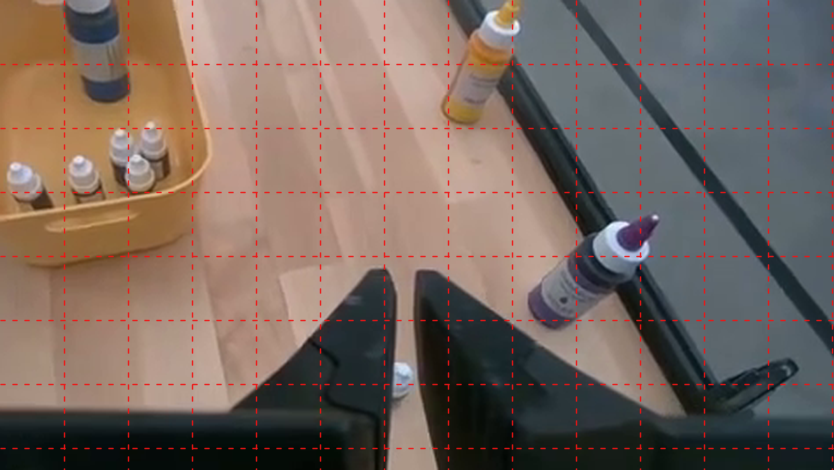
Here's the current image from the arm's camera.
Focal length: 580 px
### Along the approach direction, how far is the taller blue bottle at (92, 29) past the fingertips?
30.4 cm.

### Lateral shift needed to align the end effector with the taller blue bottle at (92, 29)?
Left: 17.8 cm.

